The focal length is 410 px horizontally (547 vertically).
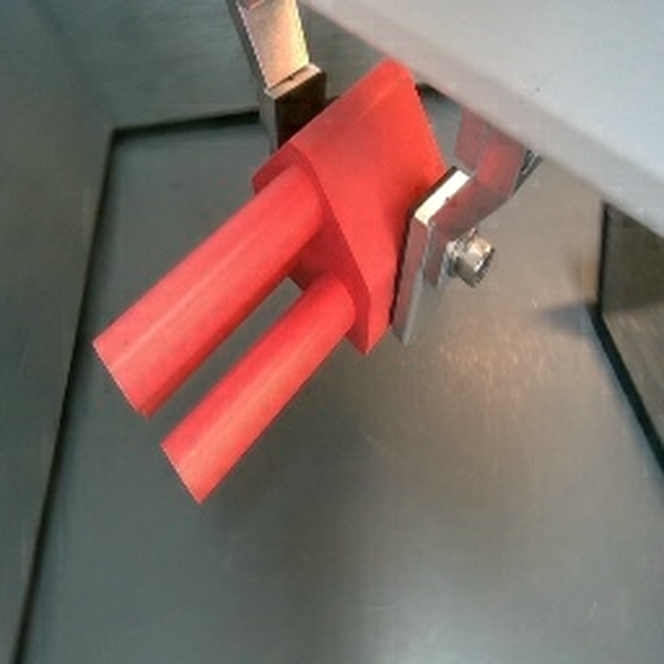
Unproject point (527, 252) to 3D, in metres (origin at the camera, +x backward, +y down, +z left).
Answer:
(-0.217, -0.033, -0.109)

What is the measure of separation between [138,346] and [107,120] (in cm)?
20.9

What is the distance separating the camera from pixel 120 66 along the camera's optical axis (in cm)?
25.1

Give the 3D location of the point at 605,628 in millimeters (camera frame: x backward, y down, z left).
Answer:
(-143, 78, -100)

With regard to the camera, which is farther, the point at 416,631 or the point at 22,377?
the point at 22,377

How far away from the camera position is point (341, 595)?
14.9 cm

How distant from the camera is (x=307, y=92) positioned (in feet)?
0.47

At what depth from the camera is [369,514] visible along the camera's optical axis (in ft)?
0.53

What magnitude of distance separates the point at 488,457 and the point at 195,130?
0.750 feet

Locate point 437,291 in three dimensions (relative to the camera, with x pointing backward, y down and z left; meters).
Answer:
(-0.127, -0.010, -0.035)

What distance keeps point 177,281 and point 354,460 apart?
0.321ft

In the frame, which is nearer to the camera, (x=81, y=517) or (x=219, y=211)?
(x=81, y=517)

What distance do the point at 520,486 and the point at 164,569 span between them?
0.14 m

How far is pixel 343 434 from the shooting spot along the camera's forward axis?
176mm

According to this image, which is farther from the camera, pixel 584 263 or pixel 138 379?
pixel 584 263

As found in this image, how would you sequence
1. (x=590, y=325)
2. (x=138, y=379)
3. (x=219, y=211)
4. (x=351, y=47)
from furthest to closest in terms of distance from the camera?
(x=351, y=47) > (x=219, y=211) > (x=590, y=325) > (x=138, y=379)

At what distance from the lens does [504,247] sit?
0.22 meters

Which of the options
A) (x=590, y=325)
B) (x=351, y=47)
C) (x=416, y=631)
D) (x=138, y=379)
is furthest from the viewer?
(x=351, y=47)

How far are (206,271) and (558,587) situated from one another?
150 mm

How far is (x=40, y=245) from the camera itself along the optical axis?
0.627 ft

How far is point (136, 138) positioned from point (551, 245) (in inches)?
10.15

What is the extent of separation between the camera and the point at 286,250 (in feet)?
0.37

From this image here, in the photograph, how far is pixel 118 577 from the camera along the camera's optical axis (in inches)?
6.03
